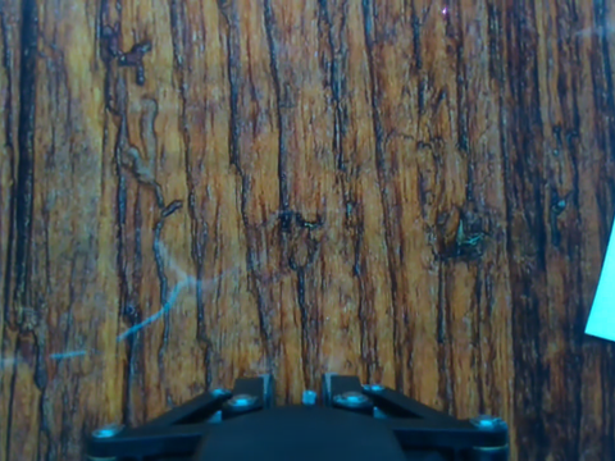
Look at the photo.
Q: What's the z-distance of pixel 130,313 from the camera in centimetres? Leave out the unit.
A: 26.0
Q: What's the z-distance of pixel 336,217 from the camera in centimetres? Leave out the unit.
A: 26.4
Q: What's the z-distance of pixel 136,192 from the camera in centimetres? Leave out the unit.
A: 26.0
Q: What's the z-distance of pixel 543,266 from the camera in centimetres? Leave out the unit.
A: 26.9
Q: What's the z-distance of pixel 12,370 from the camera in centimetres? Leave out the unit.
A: 25.8
